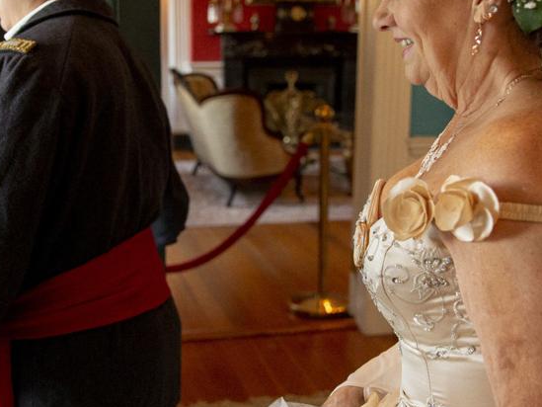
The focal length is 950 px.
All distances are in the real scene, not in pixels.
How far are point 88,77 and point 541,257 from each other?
2.87ft

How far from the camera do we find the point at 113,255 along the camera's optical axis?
1.73 m

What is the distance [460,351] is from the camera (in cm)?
122

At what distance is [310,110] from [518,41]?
767 cm

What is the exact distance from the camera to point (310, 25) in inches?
401

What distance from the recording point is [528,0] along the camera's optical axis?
46.4 inches

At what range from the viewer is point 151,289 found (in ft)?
6.01

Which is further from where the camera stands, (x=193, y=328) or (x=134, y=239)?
(x=193, y=328)

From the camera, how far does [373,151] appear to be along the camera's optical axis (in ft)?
14.0

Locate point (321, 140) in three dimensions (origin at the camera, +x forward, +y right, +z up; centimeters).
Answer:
(484, 26, 32)

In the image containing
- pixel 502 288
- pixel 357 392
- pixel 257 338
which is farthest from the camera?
pixel 257 338

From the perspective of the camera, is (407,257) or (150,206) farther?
(150,206)

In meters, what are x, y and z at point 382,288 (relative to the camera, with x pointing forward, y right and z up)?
(1.25, 0.15, -0.11)

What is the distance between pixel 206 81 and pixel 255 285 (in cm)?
402

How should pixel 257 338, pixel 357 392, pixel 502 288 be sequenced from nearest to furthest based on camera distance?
1. pixel 502 288
2. pixel 357 392
3. pixel 257 338

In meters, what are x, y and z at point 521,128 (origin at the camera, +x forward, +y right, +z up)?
(1.17, 0.31, 0.09)

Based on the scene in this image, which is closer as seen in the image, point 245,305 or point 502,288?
point 502,288

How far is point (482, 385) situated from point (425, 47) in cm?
46

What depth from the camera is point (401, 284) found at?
4.00 feet

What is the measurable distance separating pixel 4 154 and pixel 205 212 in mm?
5794

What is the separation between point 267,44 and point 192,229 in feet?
11.9

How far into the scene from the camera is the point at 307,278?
5.48m

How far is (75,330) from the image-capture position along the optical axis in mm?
1698
